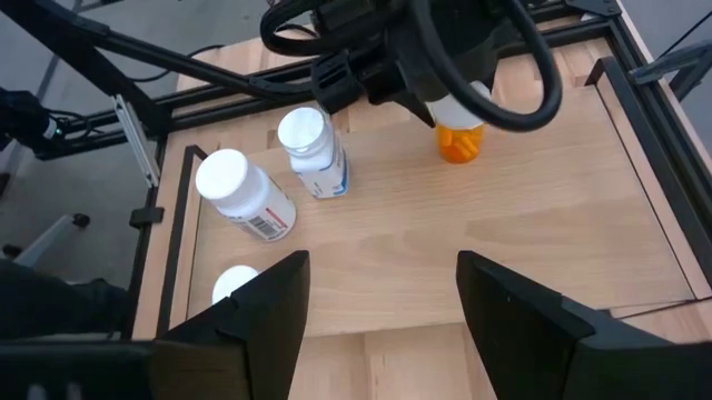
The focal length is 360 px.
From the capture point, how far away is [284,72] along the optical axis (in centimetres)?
60.7

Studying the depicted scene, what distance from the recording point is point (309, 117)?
287 millimetres

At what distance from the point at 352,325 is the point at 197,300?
15.2 cm

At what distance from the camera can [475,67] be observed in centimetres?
19.3

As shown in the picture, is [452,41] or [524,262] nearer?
[452,41]

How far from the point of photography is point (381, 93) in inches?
10.31

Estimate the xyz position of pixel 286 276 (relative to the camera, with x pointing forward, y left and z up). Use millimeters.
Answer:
(85, 16, -17)

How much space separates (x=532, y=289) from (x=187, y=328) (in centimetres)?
6.9

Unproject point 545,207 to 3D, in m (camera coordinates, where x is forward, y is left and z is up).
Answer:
(0.299, -0.161, -0.004)

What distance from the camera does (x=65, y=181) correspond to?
1.879 meters

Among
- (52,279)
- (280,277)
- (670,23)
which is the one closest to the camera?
(280,277)

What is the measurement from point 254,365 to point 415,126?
326mm

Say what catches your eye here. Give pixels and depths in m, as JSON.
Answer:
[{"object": "orange bottle", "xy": [461, 141], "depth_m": 0.300}]

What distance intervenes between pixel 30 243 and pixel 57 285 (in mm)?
1246

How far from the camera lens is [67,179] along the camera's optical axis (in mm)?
1883

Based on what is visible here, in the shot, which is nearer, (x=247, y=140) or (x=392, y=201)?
(x=392, y=201)

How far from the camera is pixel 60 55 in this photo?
0.483m

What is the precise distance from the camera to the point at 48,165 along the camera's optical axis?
6.463ft
